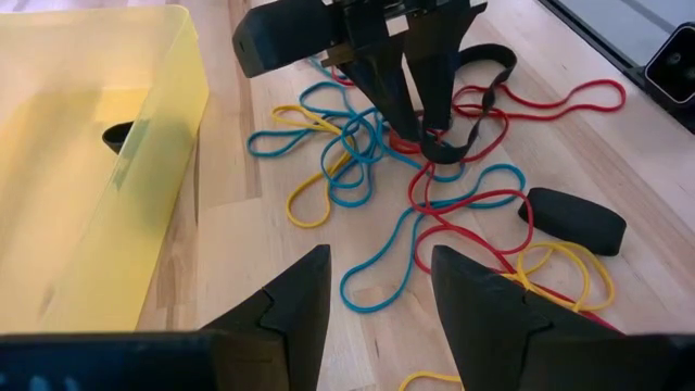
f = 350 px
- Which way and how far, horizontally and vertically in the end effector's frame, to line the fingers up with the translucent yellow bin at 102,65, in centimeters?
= 22.6 left and 6.1 up
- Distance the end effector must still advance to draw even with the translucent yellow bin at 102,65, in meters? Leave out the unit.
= 0.225
